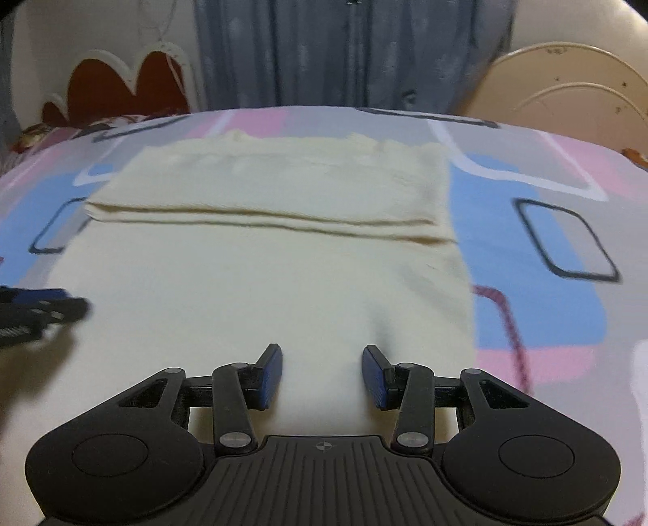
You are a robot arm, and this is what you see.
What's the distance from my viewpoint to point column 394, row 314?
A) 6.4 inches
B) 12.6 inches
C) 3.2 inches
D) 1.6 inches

A) 6.4 inches

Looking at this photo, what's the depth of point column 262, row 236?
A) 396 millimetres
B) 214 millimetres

B) 214 millimetres

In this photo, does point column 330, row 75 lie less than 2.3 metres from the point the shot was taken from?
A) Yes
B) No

A) Yes

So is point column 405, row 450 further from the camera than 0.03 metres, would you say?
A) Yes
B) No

A) Yes

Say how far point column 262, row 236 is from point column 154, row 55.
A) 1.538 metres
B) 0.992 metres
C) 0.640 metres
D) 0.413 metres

A) 1.538 metres

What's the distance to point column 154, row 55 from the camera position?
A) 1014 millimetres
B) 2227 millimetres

A) 1014 millimetres

